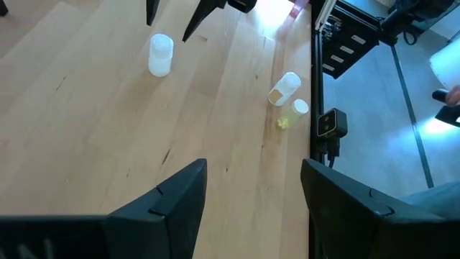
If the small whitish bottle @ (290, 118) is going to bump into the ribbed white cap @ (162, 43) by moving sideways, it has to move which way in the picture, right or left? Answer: left
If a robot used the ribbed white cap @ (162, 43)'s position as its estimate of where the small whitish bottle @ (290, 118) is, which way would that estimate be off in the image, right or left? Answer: left
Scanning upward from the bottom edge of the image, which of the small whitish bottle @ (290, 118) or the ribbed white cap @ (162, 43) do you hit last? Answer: the ribbed white cap
